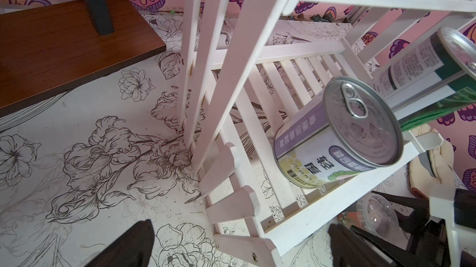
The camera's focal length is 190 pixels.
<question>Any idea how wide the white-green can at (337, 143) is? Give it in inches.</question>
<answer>2.7 in</answer>
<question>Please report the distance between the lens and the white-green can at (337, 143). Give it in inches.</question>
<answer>5.2 in</answer>
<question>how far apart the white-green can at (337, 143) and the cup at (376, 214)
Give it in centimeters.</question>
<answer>25.8 cm</answer>
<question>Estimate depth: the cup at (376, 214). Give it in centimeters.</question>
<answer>30.1 cm</answer>
